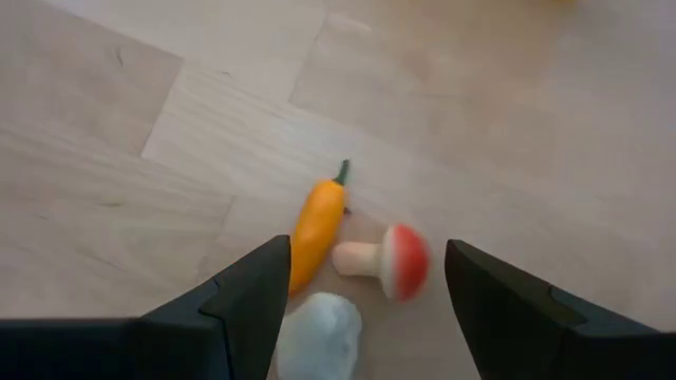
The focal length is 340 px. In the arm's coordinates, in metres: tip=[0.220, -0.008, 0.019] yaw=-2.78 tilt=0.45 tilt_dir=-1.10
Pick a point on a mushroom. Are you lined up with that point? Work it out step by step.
Mushroom: at (393, 260)
Spot straight below the gripper: (368, 244)
Error right in the picture: about 0.008 m
Error up in the picture: about -0.005 m
Picture right, in the arm's axes = (cos(yaw), sin(yaw)) = (cos(-2.78), sin(-2.78)) = (-0.935, -0.354)
Picture up, in the arm's axes = (-sin(yaw), cos(yaw)) = (0.354, -0.935)
Move = error right * picture right + error up * picture up = 0.008 * (-0.935, -0.354) + (-0.005) * (0.354, -0.935) = (-0.009, 0.002) m
Goal = tip + move = (0.220, -0.008) + (-0.009, 0.002) = (0.211, -0.006) m
Distance to move = sqrt((-0.009)^2 + 0.002^2) = 0.009 m
Lined up (within 0.02 m)? 0.009 < 0.02, so yes
